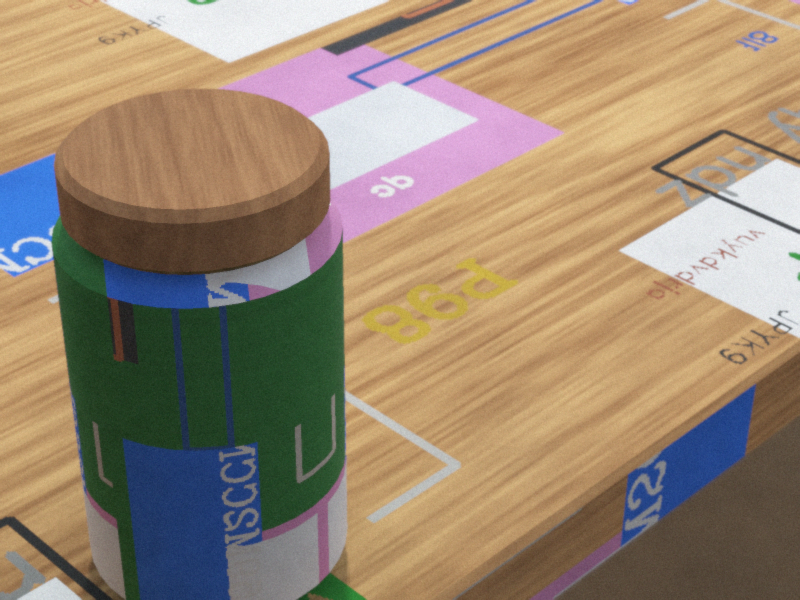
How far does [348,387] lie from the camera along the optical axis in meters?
0.456

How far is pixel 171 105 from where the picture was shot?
0.354 meters

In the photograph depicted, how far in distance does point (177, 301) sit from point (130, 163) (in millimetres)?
31

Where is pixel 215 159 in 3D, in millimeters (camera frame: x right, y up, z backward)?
(-37, 29, -334)

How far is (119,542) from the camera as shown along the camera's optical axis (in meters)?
0.367

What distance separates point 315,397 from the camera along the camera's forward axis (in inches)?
13.89

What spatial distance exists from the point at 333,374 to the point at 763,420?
0.169 m

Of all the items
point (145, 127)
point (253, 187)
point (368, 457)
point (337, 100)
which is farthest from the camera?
point (337, 100)

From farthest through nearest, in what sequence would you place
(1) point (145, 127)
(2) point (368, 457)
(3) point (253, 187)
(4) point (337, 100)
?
(4) point (337, 100), (2) point (368, 457), (1) point (145, 127), (3) point (253, 187)

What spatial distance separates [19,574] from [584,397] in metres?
0.158

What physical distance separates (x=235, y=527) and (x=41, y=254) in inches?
7.25

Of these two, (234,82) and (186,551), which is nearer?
(186,551)

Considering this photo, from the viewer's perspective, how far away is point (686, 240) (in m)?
0.522

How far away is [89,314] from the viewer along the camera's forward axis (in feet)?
1.097

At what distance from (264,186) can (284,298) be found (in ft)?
0.077

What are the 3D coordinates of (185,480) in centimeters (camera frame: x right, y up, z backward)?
(-4.5, -3.8, -34.9)

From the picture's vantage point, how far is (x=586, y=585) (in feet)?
4.380

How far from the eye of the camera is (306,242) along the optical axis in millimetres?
338

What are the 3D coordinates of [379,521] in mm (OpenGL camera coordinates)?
(-5, -55, -409)

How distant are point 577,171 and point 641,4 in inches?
5.80

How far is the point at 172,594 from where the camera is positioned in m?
0.368

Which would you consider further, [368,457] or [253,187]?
[368,457]
